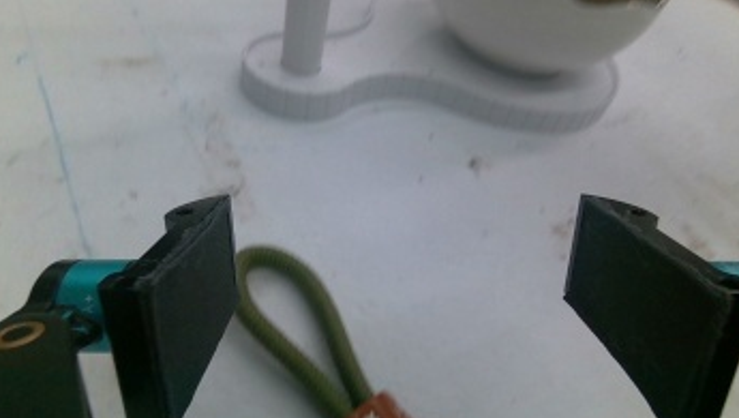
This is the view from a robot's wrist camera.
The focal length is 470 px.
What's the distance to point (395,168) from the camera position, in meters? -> Roughly 0.215 meters
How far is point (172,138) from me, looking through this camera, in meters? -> Roughly 0.195 meters
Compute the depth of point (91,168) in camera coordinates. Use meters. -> Roughly 0.175 meters
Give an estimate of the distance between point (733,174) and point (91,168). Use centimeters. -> Roughly 35.5 centimeters
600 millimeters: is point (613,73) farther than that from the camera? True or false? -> False
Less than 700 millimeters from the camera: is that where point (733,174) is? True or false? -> True
